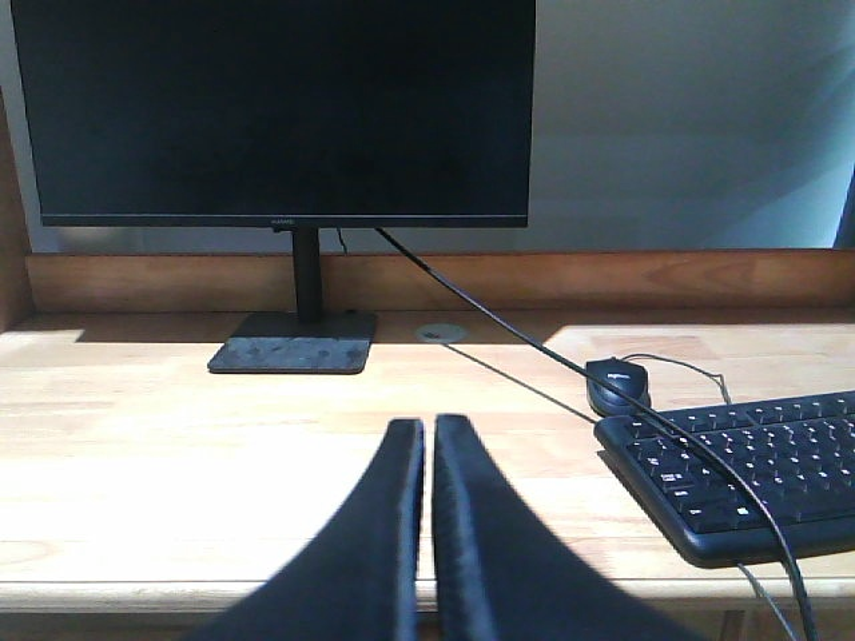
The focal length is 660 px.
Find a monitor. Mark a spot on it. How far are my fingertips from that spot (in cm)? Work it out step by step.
Where the fingertips would meet: pixel (429, 464), depth ≈ 12.0 cm
Monitor: pixel (274, 108), depth ≈ 69.3 cm
Forward = object depth - fingertip depth = 69.3 - 12.0 = 57.3 cm
Right of the fingertips ≈ -16.2 cm
Down from the fingertips ≈ -22.9 cm
Total distance = sqrt(forward^2 + right^2 + down^2) = sqrt(57.3^2 + (-16.2)^2 + (-22.9)^2) = 63.8 cm
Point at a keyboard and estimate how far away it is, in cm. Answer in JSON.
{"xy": [748, 468], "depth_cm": 50.6}
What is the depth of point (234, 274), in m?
0.900
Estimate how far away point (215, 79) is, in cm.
68.5
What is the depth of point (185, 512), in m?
0.503
